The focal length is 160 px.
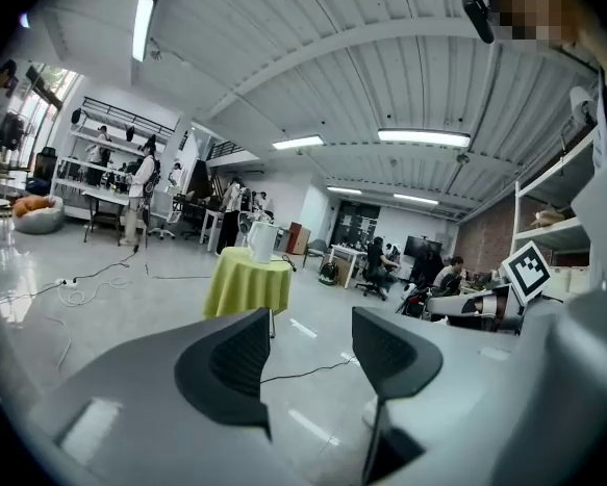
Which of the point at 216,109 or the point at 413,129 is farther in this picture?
the point at 216,109

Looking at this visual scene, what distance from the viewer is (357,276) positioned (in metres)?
3.980

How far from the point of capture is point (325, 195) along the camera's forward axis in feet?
17.376

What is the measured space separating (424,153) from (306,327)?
3.064m

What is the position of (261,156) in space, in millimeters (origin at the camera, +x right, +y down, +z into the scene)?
(-1204, -2449, 4047)

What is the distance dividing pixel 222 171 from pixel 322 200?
473.4cm

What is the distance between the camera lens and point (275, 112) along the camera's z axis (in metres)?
2.303

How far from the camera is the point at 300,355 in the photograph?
41.42 inches

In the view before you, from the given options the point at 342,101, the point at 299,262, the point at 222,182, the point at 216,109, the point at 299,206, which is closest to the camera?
the point at 342,101

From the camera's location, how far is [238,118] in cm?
263.0

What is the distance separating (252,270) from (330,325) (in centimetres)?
117.7

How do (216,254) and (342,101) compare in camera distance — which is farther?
(216,254)

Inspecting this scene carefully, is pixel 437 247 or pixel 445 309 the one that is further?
pixel 437 247

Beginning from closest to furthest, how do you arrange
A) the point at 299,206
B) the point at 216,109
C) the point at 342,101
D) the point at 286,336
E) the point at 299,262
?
the point at 286,336
the point at 342,101
the point at 216,109
the point at 299,262
the point at 299,206

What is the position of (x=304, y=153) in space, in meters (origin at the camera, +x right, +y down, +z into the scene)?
(0.010, -1.999, 3.197)

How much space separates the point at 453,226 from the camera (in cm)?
384.0

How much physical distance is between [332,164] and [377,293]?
339.7 cm

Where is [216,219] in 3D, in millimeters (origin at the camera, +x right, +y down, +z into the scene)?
(-1626, -433, 2703)

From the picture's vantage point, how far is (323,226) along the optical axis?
5288 mm

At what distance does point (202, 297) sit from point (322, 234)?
4.363 m

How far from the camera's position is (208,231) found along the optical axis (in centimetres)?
365.6

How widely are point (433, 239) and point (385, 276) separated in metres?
3.095

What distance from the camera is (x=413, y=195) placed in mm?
3594
